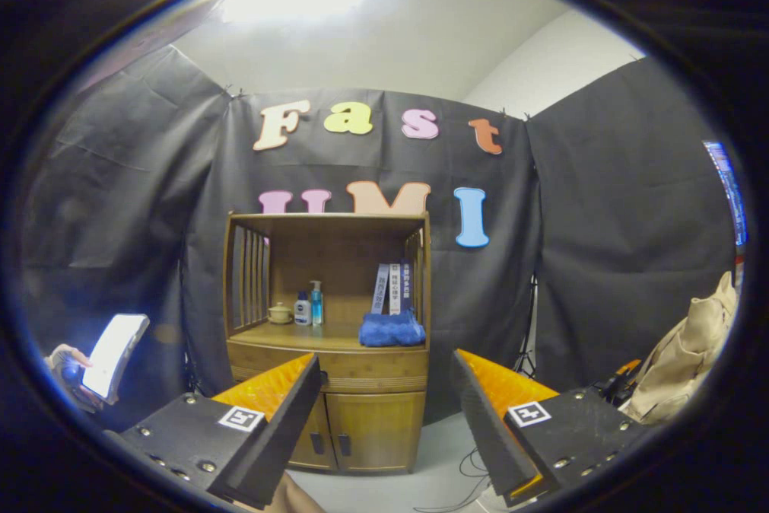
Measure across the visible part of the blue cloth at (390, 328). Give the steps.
Actual size ~ 16.9 cm
Endpoints: (359, 332), (422, 326)
Apparent size = sqrt((422 - 359)**2 + (332 - 326)**2) = 63 px
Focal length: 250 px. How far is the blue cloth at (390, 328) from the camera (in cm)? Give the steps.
Distance from the camera = focal length * actual size / apparent size = 250 * 16.9 / 63 = 67.1 cm
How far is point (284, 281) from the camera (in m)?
0.974
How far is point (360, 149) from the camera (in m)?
1.059
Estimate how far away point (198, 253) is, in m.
0.853
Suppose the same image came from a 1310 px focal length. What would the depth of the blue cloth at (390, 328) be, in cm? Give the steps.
Distance from the camera = focal length * actual size / apparent size = 1310 * 16.9 / 63 = 351.4 cm
